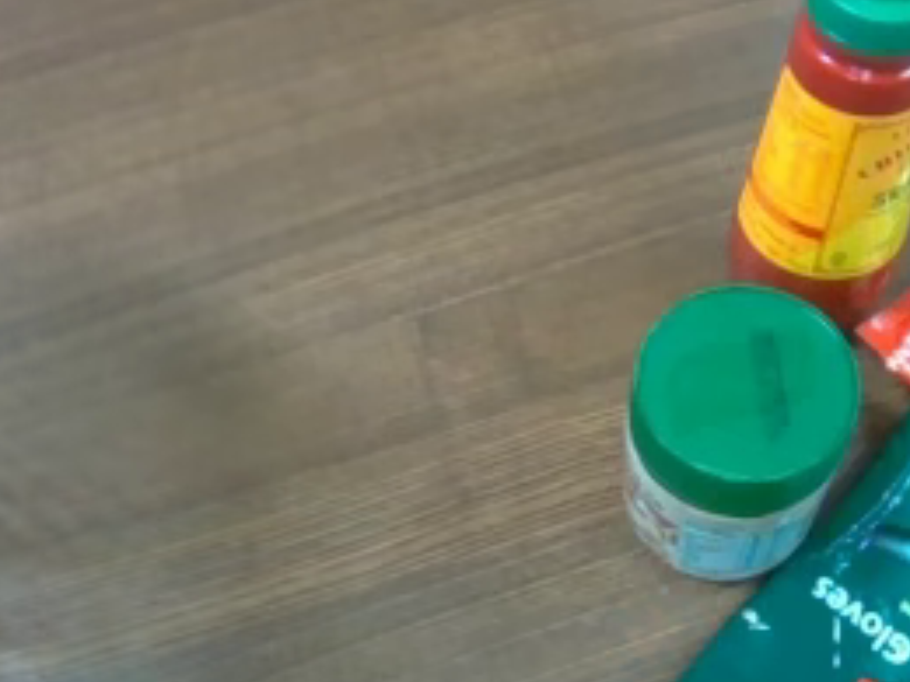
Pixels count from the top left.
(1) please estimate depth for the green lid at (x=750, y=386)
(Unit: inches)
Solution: The depth is 12.9 in.
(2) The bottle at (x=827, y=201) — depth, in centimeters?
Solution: Maybe 35.7 cm.
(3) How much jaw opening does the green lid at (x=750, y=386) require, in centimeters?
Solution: My estimate is 6.4 cm.
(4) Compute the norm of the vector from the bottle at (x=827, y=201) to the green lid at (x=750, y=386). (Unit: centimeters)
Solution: About 7.3 cm.
